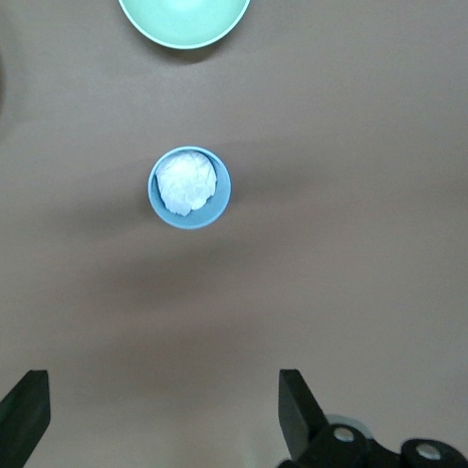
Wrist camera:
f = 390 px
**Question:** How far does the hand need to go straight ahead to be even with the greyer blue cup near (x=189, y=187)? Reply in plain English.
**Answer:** The forward distance from the fingertips along the approach axis to the greyer blue cup near (x=189, y=187) is 263 millimetres.

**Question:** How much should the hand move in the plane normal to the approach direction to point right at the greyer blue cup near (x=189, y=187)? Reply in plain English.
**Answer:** The sideways and vertical offset from the gripper's axis to the greyer blue cup near (x=189, y=187) is 9 millimetres to the right and 87 millimetres up.

